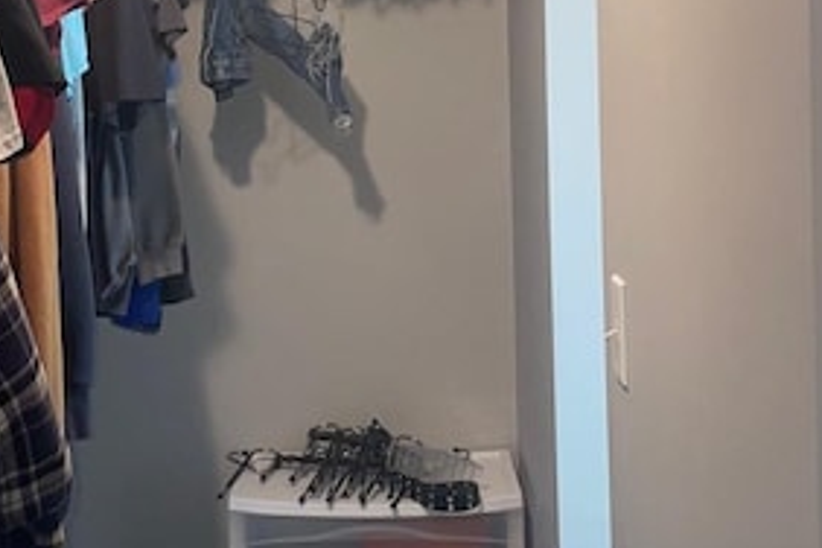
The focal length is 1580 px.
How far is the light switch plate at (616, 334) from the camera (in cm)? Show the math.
Endpoints: (615, 274), (619, 390)
Physical size ≈ 14.0 cm
Size in pixels = √((619 − 615)² + (390 − 274)²) = 116 px
Depth = focal length × physical size / size in pixels = 1580 × 14.0 / 116 = 190.7 cm
